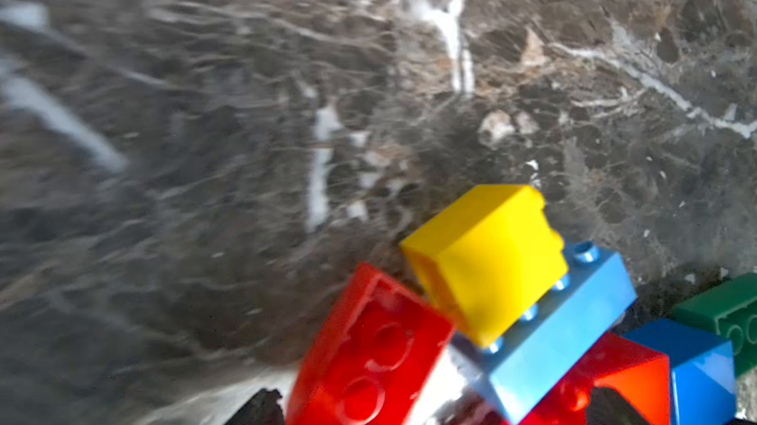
<question>From the camera's view, the space between the small square green plastic brick at pixel (744, 309) and the yellow brick at pixel (486, 259) lies on which side of the small square green plastic brick at pixel (744, 309), right or left?</question>
<answer>left</answer>
<question>Pulled directly away from the camera, would the yellow brick at pixel (486, 259) lead the way ahead of the small square green plastic brick at pixel (744, 309)?</question>
<answer>no</answer>
<question>If the yellow brick at pixel (486, 259) and the small square green plastic brick at pixel (744, 309) swapped places, which way would the small square green plastic brick at pixel (744, 309) have to move across the image, right or left?</question>
<answer>left</answer>
<question>Which way must the camera pan, right or left, for the blue brick at pixel (701, 355) to arrive at the middle of the frame?</question>
<answer>right</answer>
<question>On which side should I place a label so it sits over the blue brick at pixel (701, 355), right or left?</question>
<answer>right</answer>
